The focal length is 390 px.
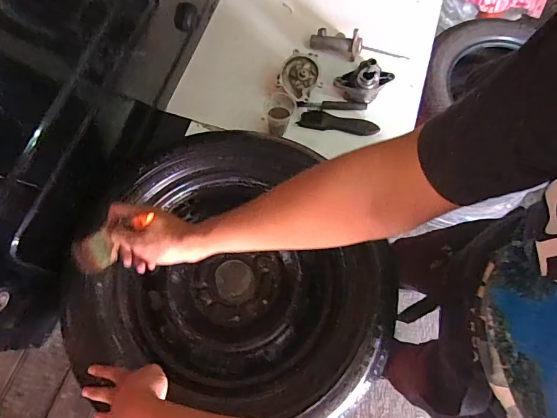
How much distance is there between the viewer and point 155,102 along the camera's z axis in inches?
38.31

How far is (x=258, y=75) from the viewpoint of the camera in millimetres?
957

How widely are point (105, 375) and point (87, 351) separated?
48mm

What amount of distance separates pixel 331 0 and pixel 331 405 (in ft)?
3.132

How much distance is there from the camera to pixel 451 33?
48.18 inches

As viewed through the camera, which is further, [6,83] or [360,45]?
[360,45]

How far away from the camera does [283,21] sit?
39.25 inches

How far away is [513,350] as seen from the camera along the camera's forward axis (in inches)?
13.48

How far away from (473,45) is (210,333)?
1.179 metres

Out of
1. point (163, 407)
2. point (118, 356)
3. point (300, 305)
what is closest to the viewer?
point (163, 407)

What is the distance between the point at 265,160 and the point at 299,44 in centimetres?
44.5

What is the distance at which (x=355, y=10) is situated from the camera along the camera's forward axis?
3.327ft

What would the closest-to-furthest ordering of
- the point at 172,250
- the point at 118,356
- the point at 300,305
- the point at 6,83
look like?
the point at 172,250 → the point at 118,356 → the point at 300,305 → the point at 6,83

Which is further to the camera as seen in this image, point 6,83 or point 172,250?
point 6,83

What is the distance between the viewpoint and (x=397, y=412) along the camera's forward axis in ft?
4.352

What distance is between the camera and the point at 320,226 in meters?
0.421

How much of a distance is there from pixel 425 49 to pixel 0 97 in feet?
3.013

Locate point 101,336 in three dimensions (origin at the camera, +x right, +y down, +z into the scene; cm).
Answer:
(-26.0, 18.7, 57.7)

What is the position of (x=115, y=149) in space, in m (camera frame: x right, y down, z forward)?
(-0.347, -0.128, 0.831)

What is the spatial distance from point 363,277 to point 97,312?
0.410 m

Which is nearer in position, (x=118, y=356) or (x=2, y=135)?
(x=118, y=356)

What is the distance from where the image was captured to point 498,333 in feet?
1.176

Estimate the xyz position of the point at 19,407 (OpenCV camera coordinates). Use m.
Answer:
(-0.466, 0.358, 0.705)
